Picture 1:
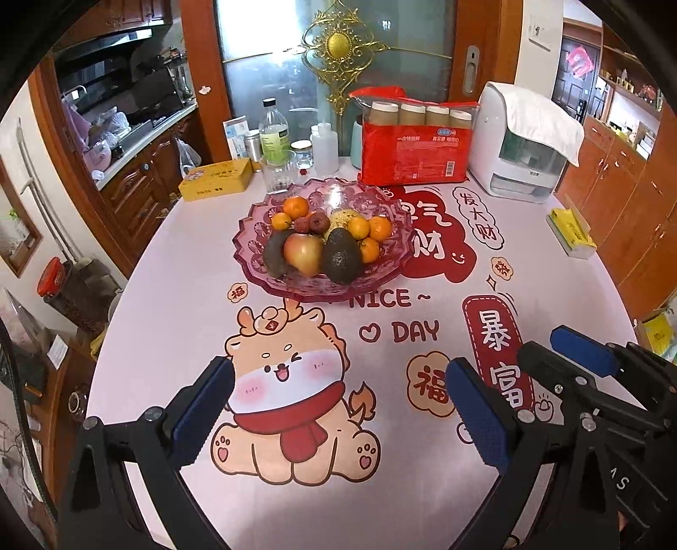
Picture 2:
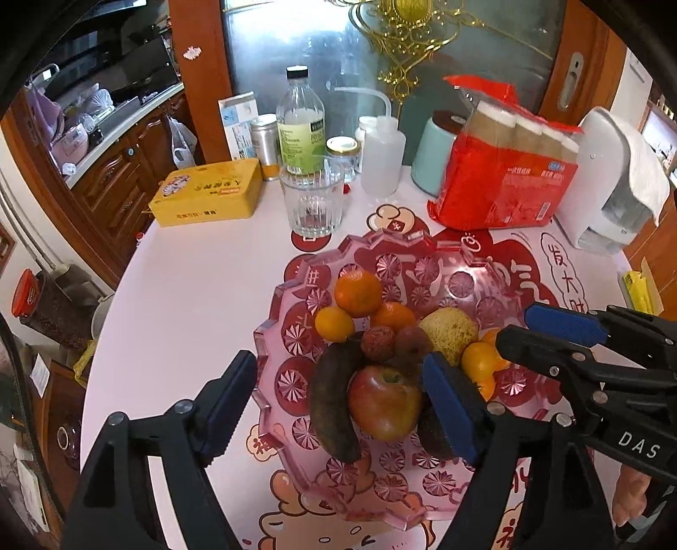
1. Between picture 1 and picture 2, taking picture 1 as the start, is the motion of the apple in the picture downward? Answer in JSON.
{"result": "yes"}
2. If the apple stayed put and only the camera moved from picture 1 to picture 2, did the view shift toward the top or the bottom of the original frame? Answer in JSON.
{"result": "the top"}
